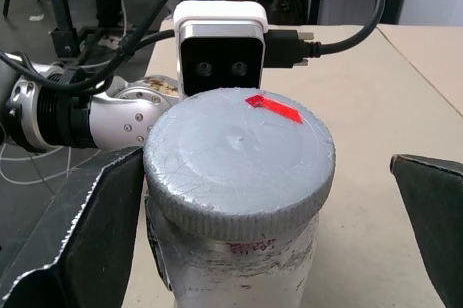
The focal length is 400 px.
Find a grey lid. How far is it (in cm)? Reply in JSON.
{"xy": [238, 172], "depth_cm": 8.4}
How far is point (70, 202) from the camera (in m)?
0.067
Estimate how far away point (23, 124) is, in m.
0.273
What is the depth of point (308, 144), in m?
0.097
